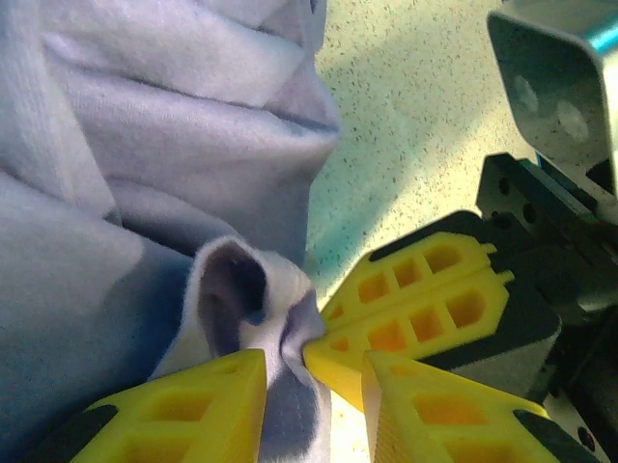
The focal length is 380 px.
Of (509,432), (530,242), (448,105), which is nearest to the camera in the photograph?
(509,432)

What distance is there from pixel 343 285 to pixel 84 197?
8.3 centimetres

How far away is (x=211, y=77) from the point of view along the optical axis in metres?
0.091

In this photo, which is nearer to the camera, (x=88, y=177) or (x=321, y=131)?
(x=88, y=177)

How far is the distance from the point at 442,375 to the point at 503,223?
6.7 centimetres

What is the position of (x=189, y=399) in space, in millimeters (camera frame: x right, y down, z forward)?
(-23, 32, 71)

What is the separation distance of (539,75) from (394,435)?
8.3 centimetres

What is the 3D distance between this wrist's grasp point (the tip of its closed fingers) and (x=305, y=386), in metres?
0.036

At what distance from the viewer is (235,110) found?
0.104m

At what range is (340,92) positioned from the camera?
0.196 meters

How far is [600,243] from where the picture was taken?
103 millimetres

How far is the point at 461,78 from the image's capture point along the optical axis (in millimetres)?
317

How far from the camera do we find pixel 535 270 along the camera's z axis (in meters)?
0.099

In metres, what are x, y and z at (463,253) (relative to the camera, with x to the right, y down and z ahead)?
(0.047, 0.007, 0.113)

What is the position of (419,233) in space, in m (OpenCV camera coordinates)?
(0.037, 0.001, 0.127)

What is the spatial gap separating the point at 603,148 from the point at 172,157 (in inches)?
4.04

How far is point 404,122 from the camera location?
9.52 inches

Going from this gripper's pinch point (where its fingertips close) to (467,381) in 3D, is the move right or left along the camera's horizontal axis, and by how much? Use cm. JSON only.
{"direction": "right", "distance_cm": 2.9}

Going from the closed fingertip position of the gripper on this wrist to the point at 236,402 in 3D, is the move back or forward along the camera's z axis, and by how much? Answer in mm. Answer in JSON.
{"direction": "back", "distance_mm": 27}

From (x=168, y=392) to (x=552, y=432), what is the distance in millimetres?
65

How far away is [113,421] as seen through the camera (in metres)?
0.060

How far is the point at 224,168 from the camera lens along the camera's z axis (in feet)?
0.404

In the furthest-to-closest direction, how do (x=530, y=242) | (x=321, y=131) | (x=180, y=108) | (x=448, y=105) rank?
(x=448, y=105)
(x=321, y=131)
(x=530, y=242)
(x=180, y=108)

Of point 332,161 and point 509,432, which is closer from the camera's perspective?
point 509,432

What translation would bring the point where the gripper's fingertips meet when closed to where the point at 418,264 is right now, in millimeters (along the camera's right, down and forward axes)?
(33, -24, 25)

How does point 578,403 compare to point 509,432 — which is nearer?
point 509,432

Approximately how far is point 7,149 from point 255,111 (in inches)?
2.69
